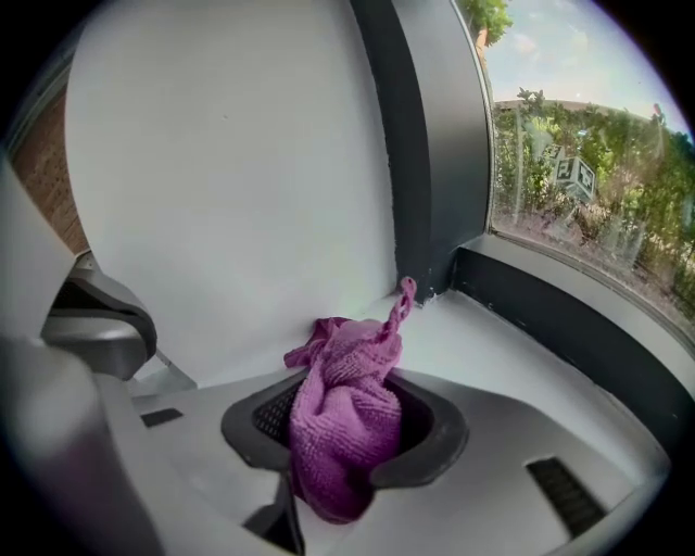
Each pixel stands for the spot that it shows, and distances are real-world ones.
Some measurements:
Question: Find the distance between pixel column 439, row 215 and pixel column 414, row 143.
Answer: Approx. 5.6 cm

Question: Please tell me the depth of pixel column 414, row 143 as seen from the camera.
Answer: Approx. 8.9 cm

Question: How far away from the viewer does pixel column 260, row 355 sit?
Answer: Approx. 14.3 cm

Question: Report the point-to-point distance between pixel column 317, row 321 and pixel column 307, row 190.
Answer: Approx. 11.5 cm

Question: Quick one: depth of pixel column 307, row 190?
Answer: Approx. 10.7 cm

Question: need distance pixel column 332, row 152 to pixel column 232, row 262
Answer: Approx. 10.7 cm

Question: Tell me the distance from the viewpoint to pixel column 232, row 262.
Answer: Approx. 10.4 cm

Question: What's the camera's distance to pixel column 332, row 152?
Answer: Approx. 10.1 cm

